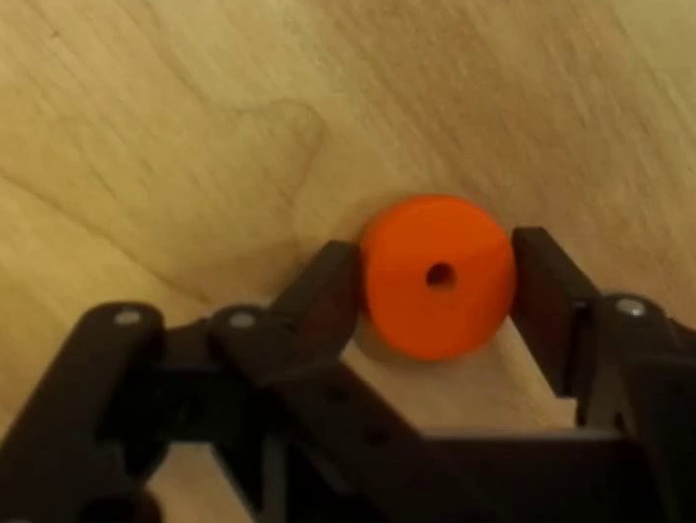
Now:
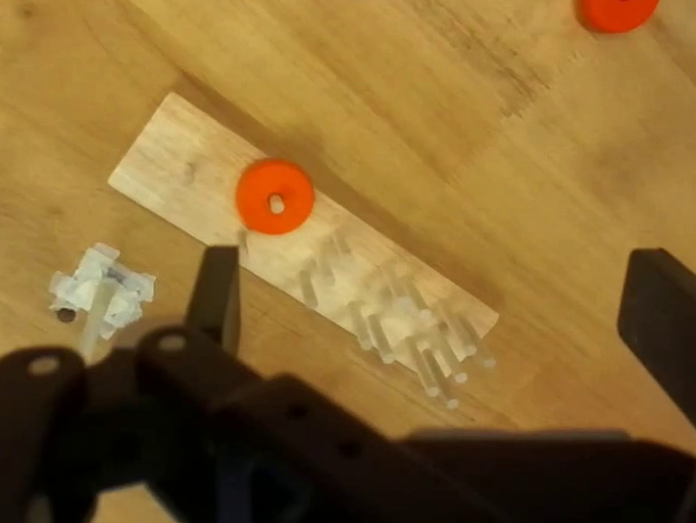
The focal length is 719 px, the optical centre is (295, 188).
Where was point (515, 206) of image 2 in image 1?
out of view
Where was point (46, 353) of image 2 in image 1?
on the gripper
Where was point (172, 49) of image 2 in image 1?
out of view
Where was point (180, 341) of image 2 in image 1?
on the gripper
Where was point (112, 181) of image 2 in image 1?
out of view
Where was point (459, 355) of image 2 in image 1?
out of view
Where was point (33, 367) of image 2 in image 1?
on the gripper
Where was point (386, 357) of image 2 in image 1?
out of view
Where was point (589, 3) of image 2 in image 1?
out of view
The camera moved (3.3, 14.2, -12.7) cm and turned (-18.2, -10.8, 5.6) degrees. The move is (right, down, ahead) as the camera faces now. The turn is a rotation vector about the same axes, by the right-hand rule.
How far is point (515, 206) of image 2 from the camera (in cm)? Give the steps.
In image 1: out of view, so can't triangulate
Depth by eye ≈ 37.7 cm
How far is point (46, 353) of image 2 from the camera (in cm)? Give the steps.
In image 1: it moves with the camera, so can't triangulate
Depth by eye ≈ 10.9 cm
